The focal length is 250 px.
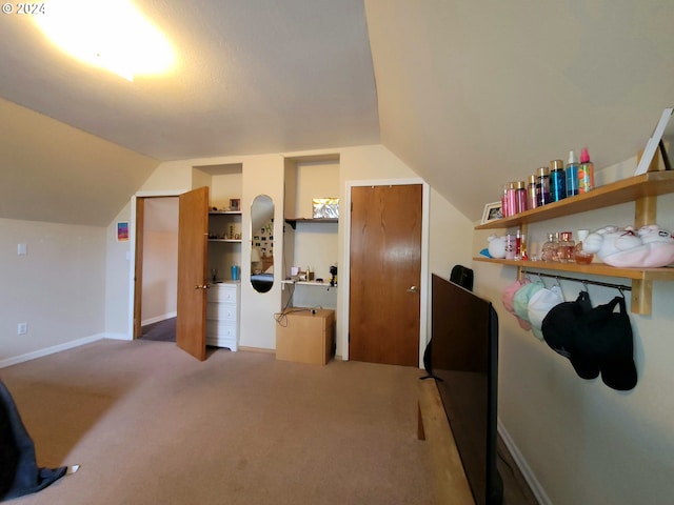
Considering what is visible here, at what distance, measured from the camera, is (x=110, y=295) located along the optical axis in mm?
3676

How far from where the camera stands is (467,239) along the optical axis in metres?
2.76

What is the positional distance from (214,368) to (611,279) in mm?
3190

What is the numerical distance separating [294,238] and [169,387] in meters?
2.05

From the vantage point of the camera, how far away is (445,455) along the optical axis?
3.49ft

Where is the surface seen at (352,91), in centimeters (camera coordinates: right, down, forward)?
(12, -122, 192)

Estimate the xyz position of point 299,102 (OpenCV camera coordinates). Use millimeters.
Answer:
(-305, -1226, 2072)

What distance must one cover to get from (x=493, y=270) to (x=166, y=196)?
401 cm

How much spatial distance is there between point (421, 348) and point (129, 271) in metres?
4.04

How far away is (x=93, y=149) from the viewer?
9.25ft

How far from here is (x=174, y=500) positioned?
1.30 metres

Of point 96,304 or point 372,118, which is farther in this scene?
point 96,304

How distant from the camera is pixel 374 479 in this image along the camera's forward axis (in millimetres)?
1445

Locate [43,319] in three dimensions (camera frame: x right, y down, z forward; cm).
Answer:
(-350, 80, 303)

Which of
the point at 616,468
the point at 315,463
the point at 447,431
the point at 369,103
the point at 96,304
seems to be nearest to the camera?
the point at 616,468

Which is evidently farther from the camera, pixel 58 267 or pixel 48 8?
pixel 58 267

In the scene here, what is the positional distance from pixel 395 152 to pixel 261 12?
1.81m

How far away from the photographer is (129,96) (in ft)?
6.57

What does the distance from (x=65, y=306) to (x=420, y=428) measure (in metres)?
4.34

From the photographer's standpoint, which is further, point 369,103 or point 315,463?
point 369,103

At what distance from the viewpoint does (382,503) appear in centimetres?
131

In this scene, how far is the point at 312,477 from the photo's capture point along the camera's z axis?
4.76ft

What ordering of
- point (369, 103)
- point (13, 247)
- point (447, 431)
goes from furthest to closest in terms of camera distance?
point (13, 247) → point (369, 103) → point (447, 431)
